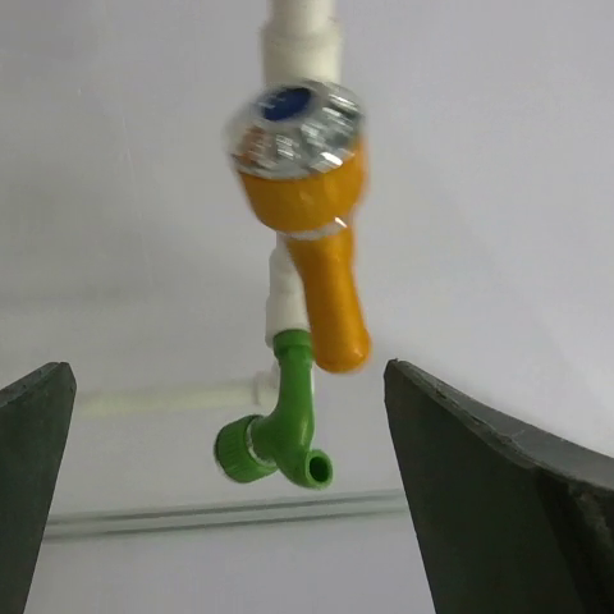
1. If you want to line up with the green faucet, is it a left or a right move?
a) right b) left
a) right
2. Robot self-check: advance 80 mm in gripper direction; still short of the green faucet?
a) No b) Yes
a) No
